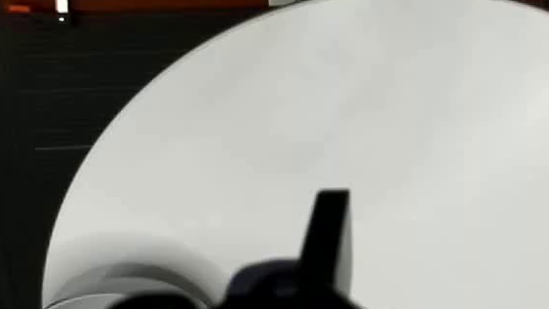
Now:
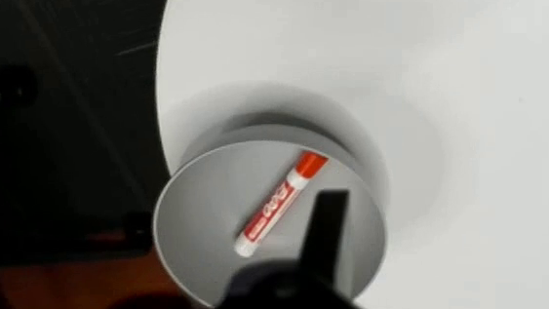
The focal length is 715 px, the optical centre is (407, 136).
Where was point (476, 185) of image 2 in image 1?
out of view
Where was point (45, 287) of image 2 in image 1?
out of view
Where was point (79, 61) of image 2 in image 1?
out of view
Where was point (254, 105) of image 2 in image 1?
[143, 257]
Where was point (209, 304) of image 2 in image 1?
out of view
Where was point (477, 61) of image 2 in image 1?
[364, 265]
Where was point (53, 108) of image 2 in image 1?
out of view
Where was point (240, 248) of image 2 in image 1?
out of view
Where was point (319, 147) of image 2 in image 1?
out of view
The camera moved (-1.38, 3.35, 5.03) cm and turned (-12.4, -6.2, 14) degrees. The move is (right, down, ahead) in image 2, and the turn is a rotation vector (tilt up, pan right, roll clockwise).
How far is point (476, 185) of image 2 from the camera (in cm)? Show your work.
Same point in image 1: out of view, so can't triangulate
Depth ~ 60.7 cm
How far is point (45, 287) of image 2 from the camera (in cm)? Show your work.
Same point in image 1: out of view, so can't triangulate
Depth ~ 157.6 cm
